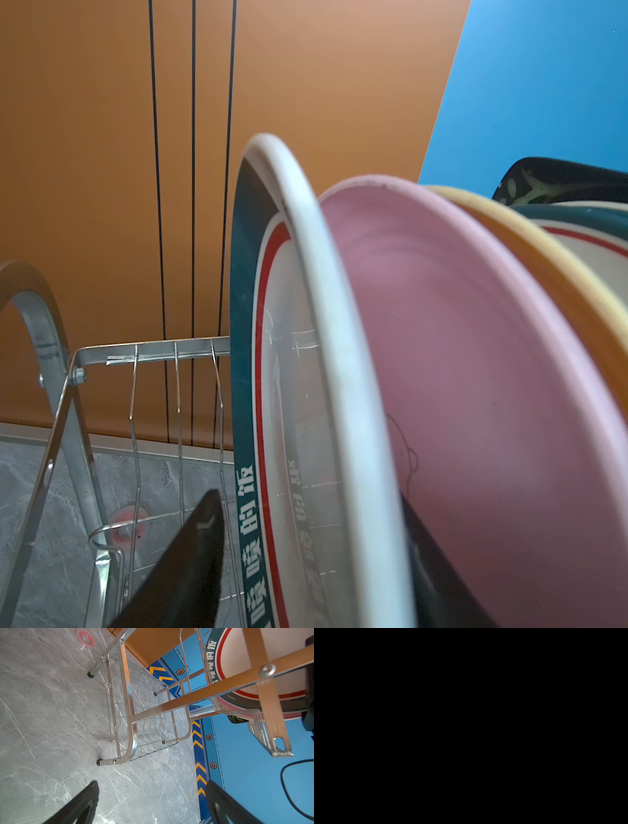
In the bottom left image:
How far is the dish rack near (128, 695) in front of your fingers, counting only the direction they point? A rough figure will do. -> 0.14 metres
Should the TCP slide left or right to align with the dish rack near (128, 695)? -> left
